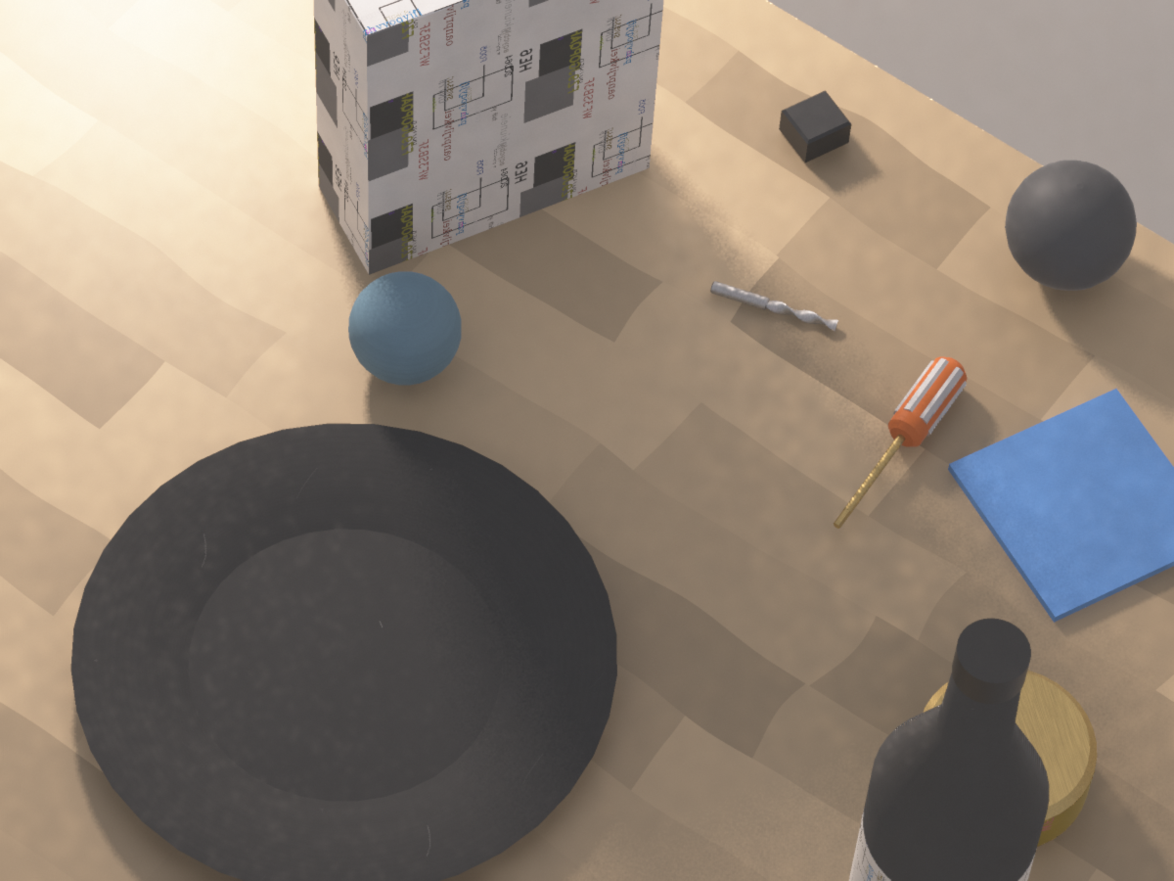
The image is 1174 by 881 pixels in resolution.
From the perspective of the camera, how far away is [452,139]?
6.599 ft

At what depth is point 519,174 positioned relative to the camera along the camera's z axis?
2.06 meters

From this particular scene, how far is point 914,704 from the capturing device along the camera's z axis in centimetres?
195.0

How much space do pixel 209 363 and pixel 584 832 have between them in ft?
1.06

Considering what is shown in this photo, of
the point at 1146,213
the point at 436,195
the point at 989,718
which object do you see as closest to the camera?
the point at 989,718

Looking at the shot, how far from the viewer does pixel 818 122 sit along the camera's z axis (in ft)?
6.94

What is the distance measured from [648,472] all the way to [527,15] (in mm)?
236

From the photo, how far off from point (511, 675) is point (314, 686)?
0.09 metres

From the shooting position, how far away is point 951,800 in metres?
1.68

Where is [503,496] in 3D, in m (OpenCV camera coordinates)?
(-0.041, 0.028, 1.989)

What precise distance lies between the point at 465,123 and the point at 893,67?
638 millimetres

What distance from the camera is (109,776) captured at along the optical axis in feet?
6.22

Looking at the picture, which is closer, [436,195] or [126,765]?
[126,765]

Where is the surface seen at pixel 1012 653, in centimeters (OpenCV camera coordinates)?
(17.0, 8.5, 161.9)

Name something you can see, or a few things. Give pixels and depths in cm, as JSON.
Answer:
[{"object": "block", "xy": [815, 126], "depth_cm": 211.3}]

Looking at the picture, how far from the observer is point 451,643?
1953mm

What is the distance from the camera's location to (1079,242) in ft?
6.68

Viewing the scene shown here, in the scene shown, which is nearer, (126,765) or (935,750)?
(935,750)
